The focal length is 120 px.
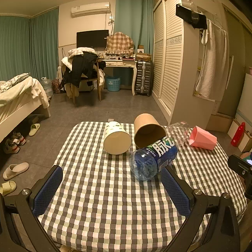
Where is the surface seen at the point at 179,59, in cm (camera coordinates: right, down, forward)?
(66.8, -80.9, 118.0)

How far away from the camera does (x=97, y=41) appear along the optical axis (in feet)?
6.91

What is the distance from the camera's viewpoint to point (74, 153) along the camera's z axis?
294 millimetres

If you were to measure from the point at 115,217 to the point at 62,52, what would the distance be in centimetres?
328.7

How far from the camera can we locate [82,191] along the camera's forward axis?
0.683 ft

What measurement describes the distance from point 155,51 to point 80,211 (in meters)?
2.70

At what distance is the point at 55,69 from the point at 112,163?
129.75 inches

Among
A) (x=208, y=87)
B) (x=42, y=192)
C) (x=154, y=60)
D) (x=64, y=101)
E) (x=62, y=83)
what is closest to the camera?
(x=42, y=192)

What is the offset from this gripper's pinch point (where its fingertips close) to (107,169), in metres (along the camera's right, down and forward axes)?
(-0.026, 0.060, 0.141)

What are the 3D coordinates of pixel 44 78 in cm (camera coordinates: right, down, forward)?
(-176.3, -109.5, 205.0)

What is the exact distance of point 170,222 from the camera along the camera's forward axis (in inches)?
6.42

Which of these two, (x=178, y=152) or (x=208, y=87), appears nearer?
(x=178, y=152)

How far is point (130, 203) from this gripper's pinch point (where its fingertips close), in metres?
0.13

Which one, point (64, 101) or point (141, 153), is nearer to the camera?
point (141, 153)

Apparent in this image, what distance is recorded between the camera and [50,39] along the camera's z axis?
203.4 cm

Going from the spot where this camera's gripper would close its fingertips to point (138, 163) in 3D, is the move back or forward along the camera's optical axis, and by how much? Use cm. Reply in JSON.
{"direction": "forward", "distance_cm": 10.7}

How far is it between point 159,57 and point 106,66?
39.82 inches

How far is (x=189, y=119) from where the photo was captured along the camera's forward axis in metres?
1.39

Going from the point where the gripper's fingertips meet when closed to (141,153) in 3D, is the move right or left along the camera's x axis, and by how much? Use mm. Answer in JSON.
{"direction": "right", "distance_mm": 47}

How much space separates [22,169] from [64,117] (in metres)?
0.95

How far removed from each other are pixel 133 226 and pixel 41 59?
375.0cm

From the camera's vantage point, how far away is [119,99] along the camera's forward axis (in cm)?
214.4

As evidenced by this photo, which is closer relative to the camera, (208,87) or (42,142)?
(42,142)

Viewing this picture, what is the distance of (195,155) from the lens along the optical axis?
0.33 metres

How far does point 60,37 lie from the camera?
2011 millimetres

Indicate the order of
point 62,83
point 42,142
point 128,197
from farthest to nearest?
1. point 62,83
2. point 42,142
3. point 128,197

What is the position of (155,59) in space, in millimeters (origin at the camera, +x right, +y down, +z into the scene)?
(648, -1409, 2200)
